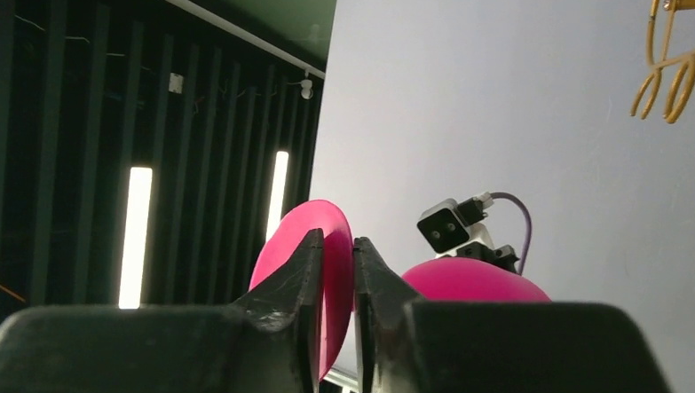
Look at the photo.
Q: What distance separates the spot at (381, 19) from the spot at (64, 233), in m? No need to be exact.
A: 1.50 m
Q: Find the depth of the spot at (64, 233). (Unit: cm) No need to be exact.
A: 155 cm
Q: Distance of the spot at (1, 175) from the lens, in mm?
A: 1290 mm
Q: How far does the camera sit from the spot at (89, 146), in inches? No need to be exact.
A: 58 in
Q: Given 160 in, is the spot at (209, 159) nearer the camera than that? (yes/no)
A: yes
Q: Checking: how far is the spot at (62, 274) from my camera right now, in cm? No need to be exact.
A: 156 cm
